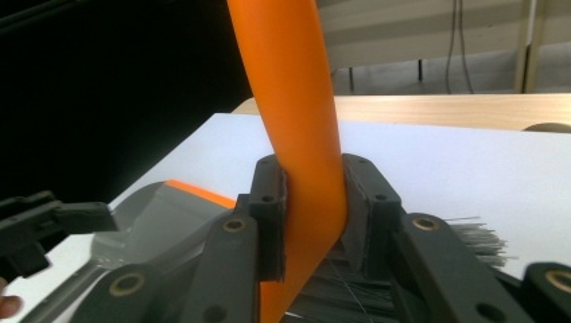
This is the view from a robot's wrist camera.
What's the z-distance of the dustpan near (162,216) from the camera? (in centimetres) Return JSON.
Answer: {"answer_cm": 40.8}
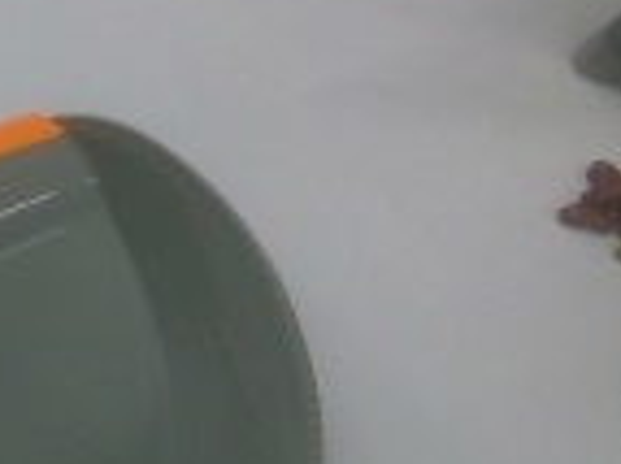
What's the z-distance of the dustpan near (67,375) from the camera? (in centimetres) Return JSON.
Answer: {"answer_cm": 19.3}
